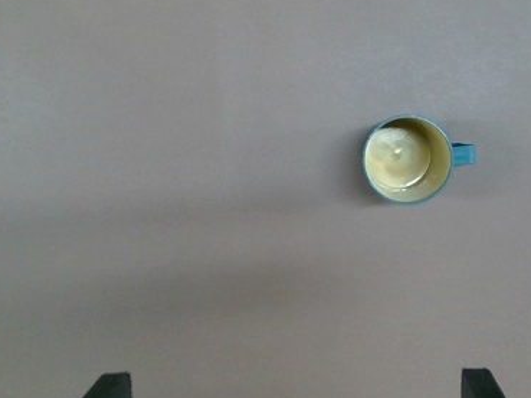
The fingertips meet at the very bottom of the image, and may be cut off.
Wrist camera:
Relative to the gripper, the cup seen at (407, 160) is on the right.
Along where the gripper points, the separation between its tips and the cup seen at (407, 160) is 0.437 metres.
